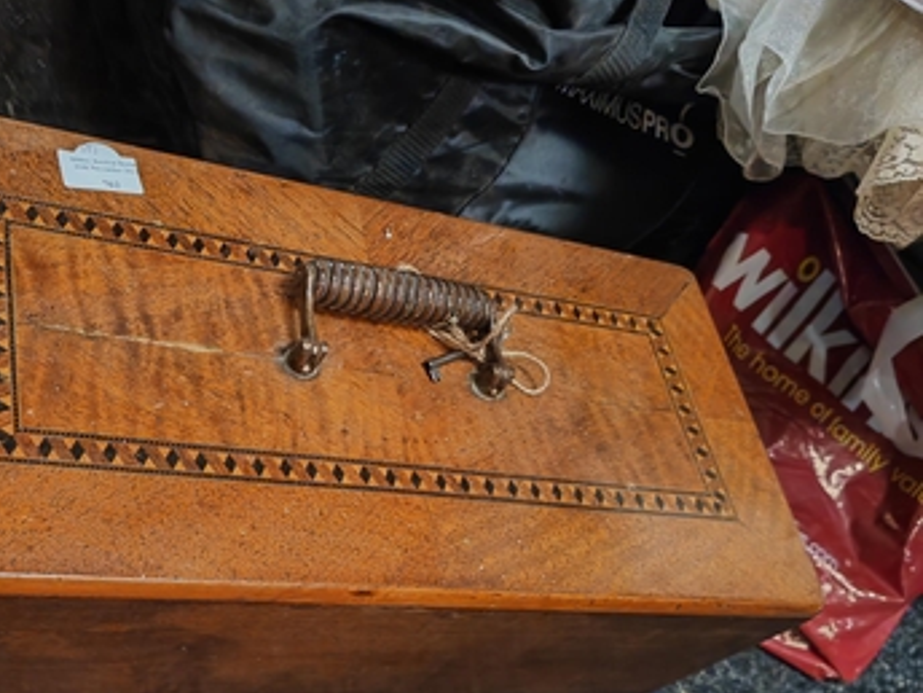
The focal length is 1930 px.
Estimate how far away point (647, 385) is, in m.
0.99
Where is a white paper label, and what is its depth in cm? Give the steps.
Position in the image: (100, 170)
Endpoints: (57, 159), (138, 178)
Span in the image = sqrt((138 - 57)^2 + (178 - 159)^2) = 83 px
Physical span ≈ 4.0 cm
Depth = focal length * physical span / span in the image = 1930 * 4.0 / 83 = 93.0 cm
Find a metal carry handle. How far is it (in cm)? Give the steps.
Position in the image: (411, 310)
Endpoints: (293, 288), (548, 369)
Span in the image = sqrt((548 - 293)^2 + (369 - 288)^2) = 268 px
Physical span ≈ 12.8 cm
Depth = focal length * physical span / span in the image = 1930 * 12.8 / 268 = 92.2 cm
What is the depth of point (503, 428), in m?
0.93
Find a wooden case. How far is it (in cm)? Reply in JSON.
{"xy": [226, 490], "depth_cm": 84.7}
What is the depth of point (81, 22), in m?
1.12
